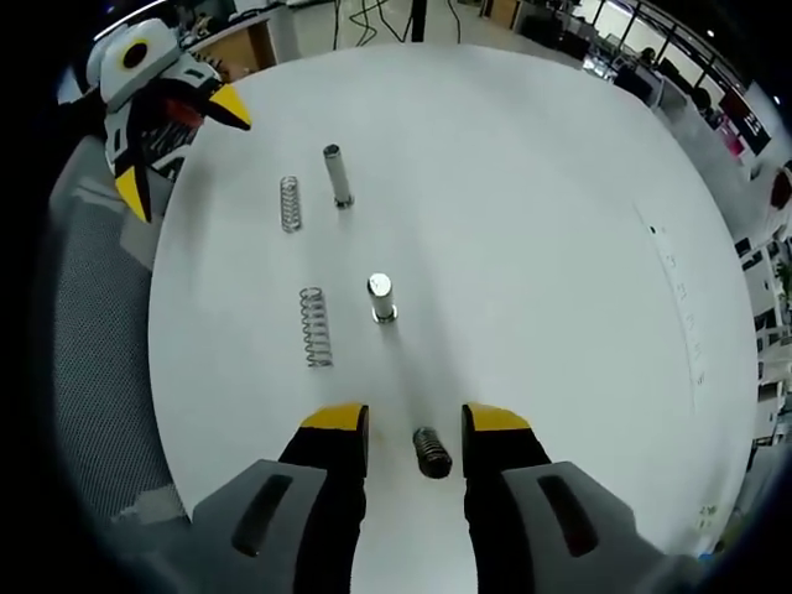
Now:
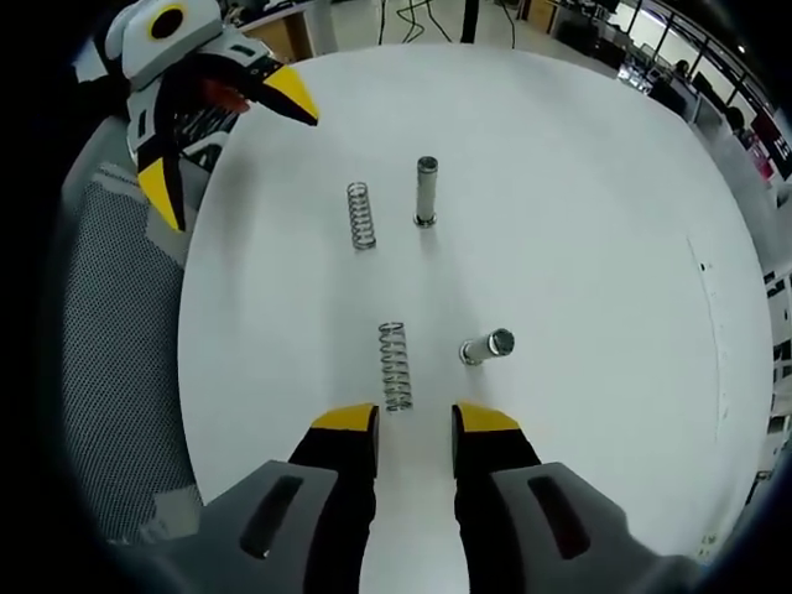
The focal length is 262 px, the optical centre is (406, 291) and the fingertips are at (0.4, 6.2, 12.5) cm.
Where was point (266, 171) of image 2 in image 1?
[223, 174]
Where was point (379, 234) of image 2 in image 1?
[308, 220]
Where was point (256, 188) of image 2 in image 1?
[214, 191]
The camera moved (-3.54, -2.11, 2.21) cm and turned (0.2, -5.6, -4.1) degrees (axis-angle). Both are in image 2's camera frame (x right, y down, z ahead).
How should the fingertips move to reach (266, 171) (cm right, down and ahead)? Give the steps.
Same point in image 1: (223, 174)
Lens distortion: too large to triangulate
Depth by eye: about 21.0 cm
Right of the camera: about -13.6 cm
Down from the camera: about -11.7 cm
From the fingertips = (right, down, depth) - fingertips = (-13.6, -11.7, 21.0) - (0.4, 6.2, 12.5) = (-14.0, -17.9, 8.5) cm
Would the fingertips close on that exact spot? no
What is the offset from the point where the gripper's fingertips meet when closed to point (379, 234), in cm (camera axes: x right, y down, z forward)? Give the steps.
Same point in image 1: (308, 220)
Lens distortion: too large to triangulate
Depth by eye: about 18.1 cm
Right of the camera = (x - centre x) * depth / focal length = (379 - 406) * 18.1 / 262 = -1.9 cm
Down from the camera = (y - centre y) * depth / focal length = (234 - 291) * 18.1 / 262 = -3.9 cm
From the fingertips = (right, down, depth) - fingertips = (-1.9, -3.9, 18.1) - (0.4, 6.2, 12.5) = (-2.3, -10.1, 5.6) cm
Would the fingertips close on that exact spot? no
